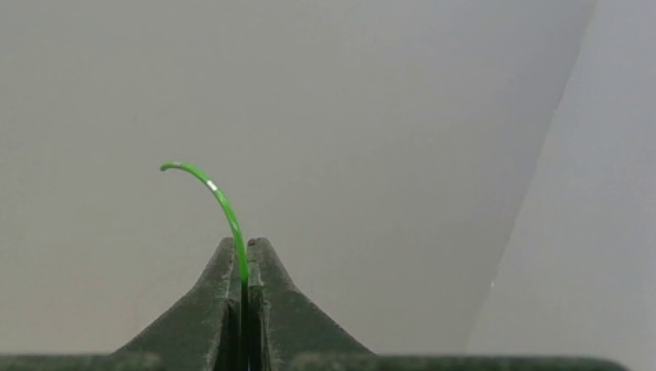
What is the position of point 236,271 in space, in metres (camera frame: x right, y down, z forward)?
(-0.018, 0.017, 0.116)

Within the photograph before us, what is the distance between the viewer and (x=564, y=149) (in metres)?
0.652

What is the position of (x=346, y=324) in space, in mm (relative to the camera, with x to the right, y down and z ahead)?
(21, 177, 770)

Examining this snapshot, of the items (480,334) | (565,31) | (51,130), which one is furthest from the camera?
(480,334)

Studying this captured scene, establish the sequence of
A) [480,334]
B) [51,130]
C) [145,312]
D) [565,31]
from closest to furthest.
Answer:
[51,130] → [565,31] → [145,312] → [480,334]

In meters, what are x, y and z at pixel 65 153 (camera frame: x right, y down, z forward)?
(-0.281, -0.034, 0.610)

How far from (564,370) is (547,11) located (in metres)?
0.648

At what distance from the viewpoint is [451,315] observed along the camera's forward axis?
0.788m

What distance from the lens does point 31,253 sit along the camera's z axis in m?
0.655

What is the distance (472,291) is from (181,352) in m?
0.734

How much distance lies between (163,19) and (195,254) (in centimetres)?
27.1

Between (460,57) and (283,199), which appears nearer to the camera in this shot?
(460,57)

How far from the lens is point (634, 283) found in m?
0.534

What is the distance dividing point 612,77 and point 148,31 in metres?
0.441

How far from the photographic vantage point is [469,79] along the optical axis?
0.644m

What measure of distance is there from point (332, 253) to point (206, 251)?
0.150 metres

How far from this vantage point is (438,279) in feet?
2.488

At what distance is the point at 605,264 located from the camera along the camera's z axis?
0.571 m

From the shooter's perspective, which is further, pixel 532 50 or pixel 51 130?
pixel 532 50

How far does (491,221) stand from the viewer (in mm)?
730

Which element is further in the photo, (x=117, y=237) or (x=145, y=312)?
(x=145, y=312)

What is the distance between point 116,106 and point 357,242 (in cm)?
31.5

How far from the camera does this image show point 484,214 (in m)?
0.724
